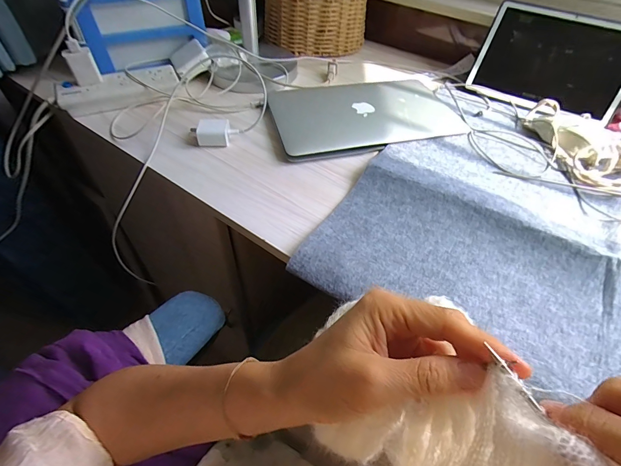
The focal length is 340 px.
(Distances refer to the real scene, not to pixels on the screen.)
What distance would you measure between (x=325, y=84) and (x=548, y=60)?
39.3 cm

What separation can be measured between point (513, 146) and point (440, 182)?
7.24 inches

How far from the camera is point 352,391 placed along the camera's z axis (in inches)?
6.54

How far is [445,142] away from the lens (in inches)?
20.52

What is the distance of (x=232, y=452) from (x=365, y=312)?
0.33 meters

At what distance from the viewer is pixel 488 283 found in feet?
1.18

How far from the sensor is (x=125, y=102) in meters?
0.58

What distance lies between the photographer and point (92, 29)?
0.58 m

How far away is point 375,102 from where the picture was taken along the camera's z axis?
0.57 m

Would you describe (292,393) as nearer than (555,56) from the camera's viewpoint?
Yes

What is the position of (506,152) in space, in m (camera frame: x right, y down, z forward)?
(0.302, -0.123, 0.518)

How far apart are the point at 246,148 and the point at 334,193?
0.546ft

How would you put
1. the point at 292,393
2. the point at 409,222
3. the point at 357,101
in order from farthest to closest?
the point at 357,101 > the point at 409,222 > the point at 292,393

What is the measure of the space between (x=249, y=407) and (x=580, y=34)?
754 mm

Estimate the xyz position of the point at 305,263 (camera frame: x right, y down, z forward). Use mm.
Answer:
(-6, 33, 358)

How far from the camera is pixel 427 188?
43.3 cm

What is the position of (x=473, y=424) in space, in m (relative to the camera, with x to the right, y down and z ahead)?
(0.079, 0.093, 0.162)

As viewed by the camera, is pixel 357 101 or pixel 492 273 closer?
pixel 492 273

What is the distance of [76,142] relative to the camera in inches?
26.75

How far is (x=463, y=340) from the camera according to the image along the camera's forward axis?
0.548 feet

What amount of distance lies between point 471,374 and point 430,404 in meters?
0.03

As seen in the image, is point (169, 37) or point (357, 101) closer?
point (357, 101)

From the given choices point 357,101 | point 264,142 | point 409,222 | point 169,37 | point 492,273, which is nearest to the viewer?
point 492,273
